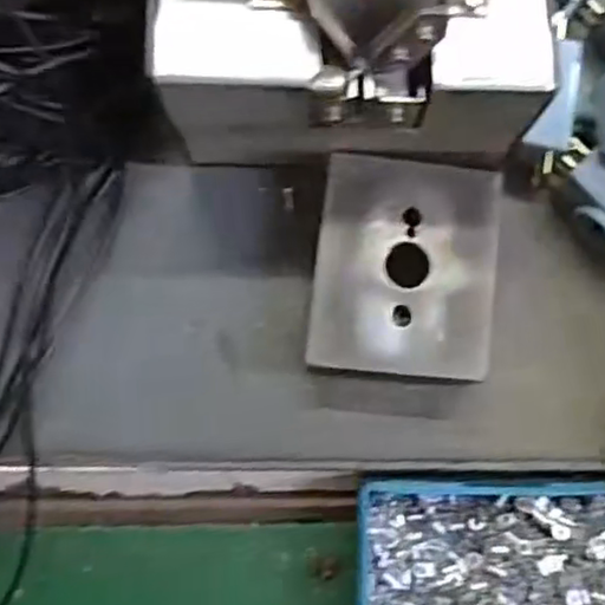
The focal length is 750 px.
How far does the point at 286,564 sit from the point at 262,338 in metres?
0.097

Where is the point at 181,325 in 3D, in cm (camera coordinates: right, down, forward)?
(-4.6, 0.9, 29.8)

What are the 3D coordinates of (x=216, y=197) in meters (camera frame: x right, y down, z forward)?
(-0.033, -0.042, 0.305)

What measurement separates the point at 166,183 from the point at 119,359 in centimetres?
7.0

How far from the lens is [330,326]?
27.1 cm

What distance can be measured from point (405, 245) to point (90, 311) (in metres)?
0.119

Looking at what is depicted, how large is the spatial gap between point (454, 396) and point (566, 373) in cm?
4.9

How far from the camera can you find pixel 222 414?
0.305m

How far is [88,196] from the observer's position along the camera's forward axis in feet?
0.977

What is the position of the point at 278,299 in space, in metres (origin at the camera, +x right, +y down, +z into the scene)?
(-0.009, -0.001, 0.299)

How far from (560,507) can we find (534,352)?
64mm

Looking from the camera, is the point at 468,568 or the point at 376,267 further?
the point at 468,568

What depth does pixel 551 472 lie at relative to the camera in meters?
0.303

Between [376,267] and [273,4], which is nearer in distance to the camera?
[273,4]

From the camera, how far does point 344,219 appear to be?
0.908 feet

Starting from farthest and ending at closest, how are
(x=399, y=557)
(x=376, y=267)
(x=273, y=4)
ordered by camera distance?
(x=399, y=557) > (x=376, y=267) > (x=273, y=4)

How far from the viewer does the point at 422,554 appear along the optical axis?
307 millimetres

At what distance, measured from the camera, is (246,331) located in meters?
0.299

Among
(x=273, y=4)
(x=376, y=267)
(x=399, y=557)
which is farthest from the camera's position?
(x=399, y=557)

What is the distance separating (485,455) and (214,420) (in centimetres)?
10.7

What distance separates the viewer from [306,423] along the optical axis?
0.302 meters

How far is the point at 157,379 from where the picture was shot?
0.300 metres
